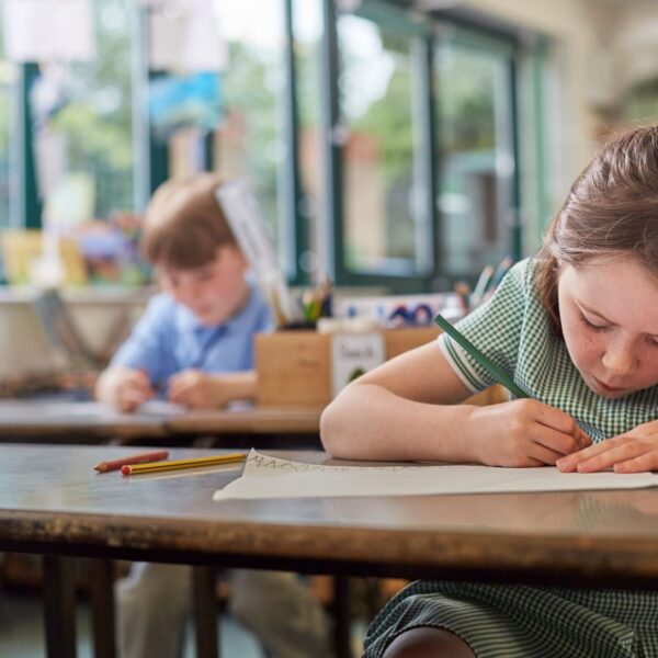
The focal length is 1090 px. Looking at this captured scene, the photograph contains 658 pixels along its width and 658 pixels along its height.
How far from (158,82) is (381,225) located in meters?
1.72

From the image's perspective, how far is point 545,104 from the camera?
6914mm

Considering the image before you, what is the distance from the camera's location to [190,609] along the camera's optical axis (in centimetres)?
211

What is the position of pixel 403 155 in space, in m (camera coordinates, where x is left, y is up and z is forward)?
(-0.39, 0.92, 5.77)

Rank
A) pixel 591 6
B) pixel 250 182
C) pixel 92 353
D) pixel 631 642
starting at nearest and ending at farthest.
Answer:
pixel 631 642
pixel 92 353
pixel 250 182
pixel 591 6

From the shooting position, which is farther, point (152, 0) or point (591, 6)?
point (591, 6)

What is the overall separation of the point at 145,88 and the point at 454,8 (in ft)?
7.97

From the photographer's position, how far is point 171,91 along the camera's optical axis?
4.18 meters

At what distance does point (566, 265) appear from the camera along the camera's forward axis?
43.9 inches

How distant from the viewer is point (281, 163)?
4.92 m

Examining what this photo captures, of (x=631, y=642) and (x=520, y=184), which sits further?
(x=520, y=184)

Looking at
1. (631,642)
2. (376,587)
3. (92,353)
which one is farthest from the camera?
(92,353)

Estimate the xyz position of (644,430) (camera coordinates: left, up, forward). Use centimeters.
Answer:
(-29, -9, 101)

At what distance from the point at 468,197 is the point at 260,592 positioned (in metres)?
4.50

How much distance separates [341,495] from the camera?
843 millimetres

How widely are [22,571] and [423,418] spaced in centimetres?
268

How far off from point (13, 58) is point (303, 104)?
157 centimetres

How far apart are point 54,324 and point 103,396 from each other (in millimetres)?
1307

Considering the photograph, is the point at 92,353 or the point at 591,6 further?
the point at 591,6

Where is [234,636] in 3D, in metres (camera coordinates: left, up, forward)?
(0.26, -0.85, 3.02)

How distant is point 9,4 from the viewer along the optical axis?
3.65 m

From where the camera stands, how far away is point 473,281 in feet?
19.7

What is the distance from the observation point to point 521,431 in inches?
39.9
